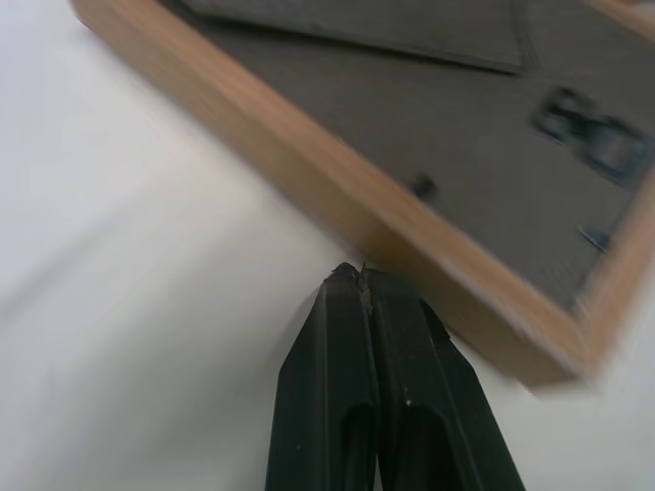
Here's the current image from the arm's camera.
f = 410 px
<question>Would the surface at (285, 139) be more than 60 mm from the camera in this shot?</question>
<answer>yep</answer>
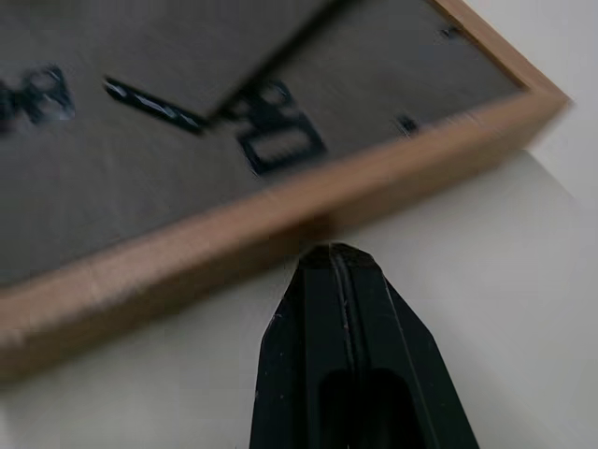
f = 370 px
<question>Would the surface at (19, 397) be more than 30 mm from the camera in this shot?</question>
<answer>yep</answer>
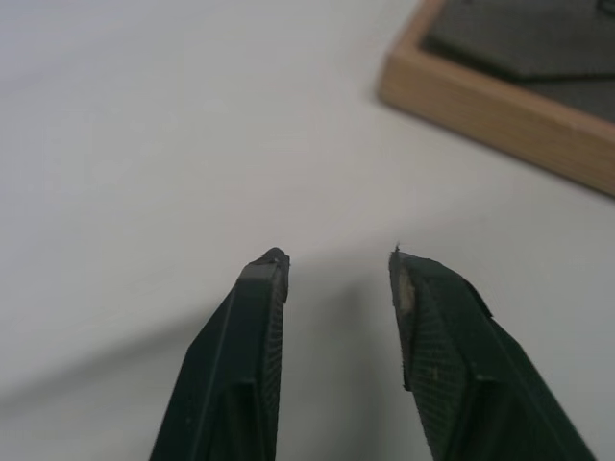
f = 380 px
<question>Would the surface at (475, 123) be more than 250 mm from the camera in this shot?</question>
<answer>nope</answer>
